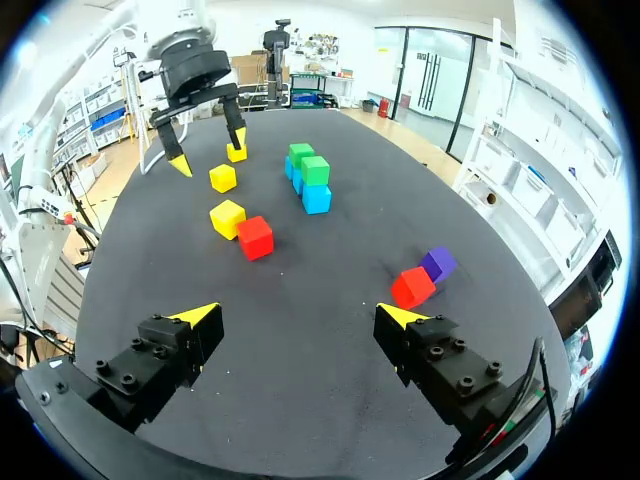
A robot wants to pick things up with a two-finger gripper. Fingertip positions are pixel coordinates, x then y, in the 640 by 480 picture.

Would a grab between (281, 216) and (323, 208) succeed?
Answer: No

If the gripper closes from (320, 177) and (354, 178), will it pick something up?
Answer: No

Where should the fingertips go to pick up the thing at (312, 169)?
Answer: [[295, 187], [333, 183]]

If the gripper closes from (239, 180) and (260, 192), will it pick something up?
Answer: No

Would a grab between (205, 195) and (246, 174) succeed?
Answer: Yes

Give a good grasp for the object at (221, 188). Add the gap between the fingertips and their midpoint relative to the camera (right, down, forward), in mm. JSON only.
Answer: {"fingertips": [[205, 194], [244, 174]], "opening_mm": 75, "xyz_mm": [-126, -77, 304]}

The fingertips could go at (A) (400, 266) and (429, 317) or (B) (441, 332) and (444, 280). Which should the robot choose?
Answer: A

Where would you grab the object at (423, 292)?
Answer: [[399, 269], [422, 317]]

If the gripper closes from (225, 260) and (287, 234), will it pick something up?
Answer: Yes

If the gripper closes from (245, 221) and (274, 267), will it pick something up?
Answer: No

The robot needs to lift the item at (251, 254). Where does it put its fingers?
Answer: [[232, 252], [277, 235]]

